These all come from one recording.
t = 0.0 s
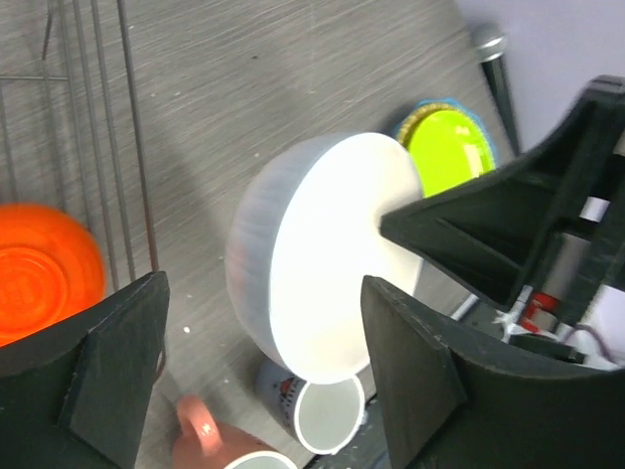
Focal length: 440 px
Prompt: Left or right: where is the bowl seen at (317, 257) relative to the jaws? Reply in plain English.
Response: Confirmed: right.

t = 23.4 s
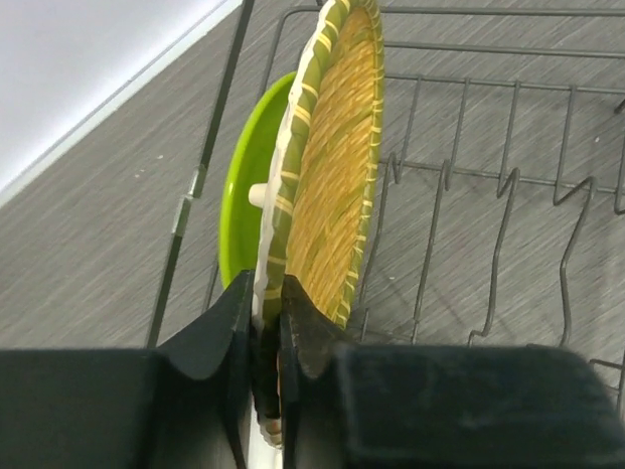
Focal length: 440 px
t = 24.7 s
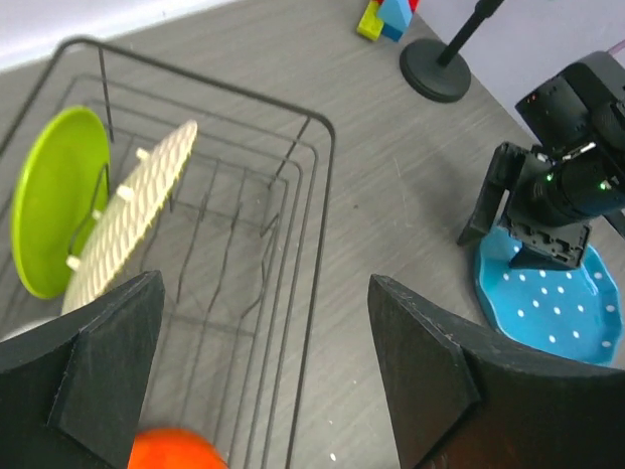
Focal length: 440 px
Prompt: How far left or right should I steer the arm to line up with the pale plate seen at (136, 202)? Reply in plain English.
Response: About 8.2 cm left, I think.

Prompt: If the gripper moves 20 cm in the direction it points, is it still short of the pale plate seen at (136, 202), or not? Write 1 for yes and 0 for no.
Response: 0

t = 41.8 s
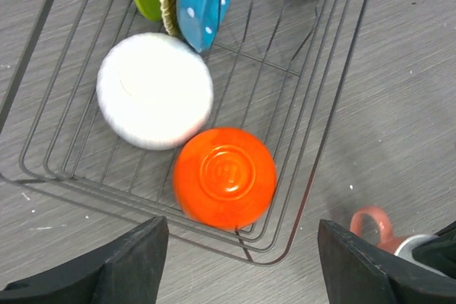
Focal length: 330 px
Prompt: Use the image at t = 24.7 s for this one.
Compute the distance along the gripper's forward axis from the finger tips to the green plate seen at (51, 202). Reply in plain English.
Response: I'd say 13.8 cm.

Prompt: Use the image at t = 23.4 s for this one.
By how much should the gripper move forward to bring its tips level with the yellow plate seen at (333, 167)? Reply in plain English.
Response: 5.6 cm more.

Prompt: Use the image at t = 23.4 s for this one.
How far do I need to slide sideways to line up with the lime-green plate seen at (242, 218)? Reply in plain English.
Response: About 0.9 cm left, I think.

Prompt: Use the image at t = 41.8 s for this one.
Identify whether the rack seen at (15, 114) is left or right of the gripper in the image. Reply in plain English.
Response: The rack seen at (15, 114)? left.

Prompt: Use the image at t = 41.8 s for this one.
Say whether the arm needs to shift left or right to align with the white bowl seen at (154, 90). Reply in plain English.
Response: Left!

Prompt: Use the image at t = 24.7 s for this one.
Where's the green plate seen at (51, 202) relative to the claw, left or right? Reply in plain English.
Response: From what I can see, left.

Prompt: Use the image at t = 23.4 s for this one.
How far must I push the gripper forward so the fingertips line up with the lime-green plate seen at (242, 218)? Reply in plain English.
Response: That'd be 3.9 cm.

